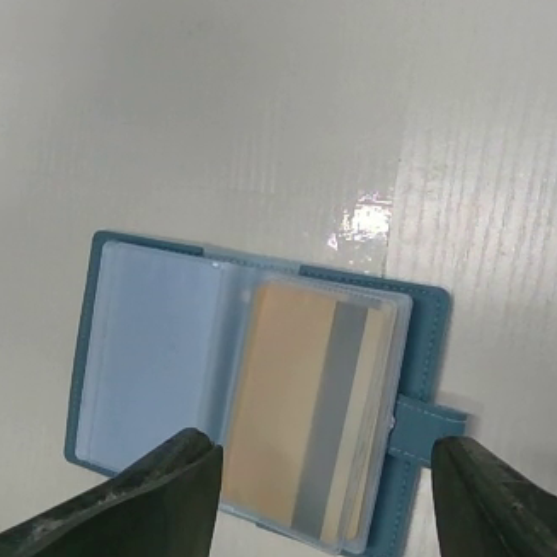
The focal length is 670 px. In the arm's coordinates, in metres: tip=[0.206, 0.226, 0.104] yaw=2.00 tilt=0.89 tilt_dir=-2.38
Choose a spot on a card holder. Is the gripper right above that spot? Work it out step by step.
Card holder: at (302, 365)
Spot straight below the gripper: (423, 408)
Gap right in the picture ≈ -0.047 m
Gap up in the picture ≈ 0.013 m
Picture right, in the arm's axes = (cos(yaw), sin(yaw)) = (cos(2.00), sin(2.00)) = (-0.416, 0.909)
Picture up, in the arm's axes = (-sin(yaw), cos(yaw)) = (-0.909, -0.416)
Move = gap right × picture right + gap up × picture up = -0.047 × (-0.416, 0.909) + 0.013 × (-0.909, -0.416) = (0.008, -0.048) m
Goal = tip + move = (0.206, 0.226) + (0.008, -0.048) = (0.214, 0.178) m
Distance to move = √(0.008² + (-0.048)²) = 0.049 m
Lined up (within 0.02 m)? 0.049 ≥ 0.02, so no
